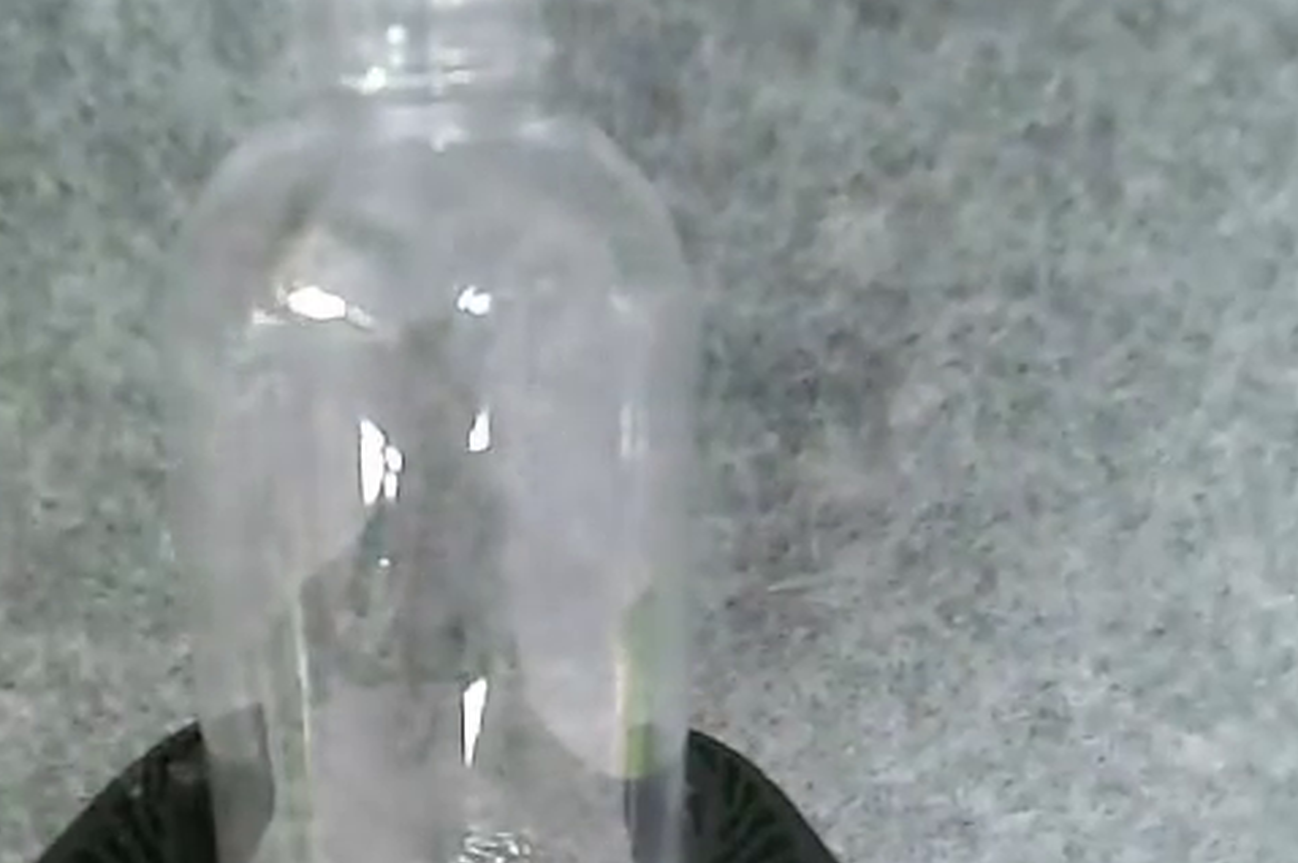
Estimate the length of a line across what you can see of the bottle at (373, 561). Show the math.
Physical size ≈ 5.2 cm
Opposite edges: (186, 561), (685, 561)
Apparent size = 685 − 186 = 499 px
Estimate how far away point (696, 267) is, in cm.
12.5
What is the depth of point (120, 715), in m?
0.132
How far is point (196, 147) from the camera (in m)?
0.116
